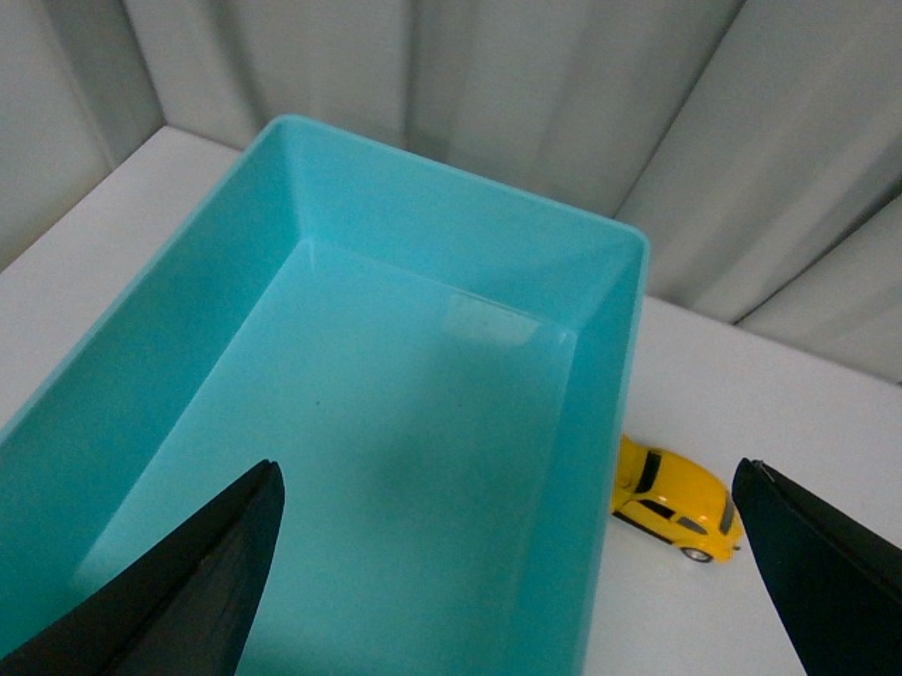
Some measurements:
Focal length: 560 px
**Question:** After turning this image 90 degrees to the left, is the yellow toy in the top or bottom half?
1: bottom
2: top
**Answer:** 2: top

**Question:** A vertical line starts at the photo's centre and slides sideways. To reach a side edge without ever crossing the yellow toy, which way should it slide, left or right?
1: right
2: left
**Answer:** 2: left

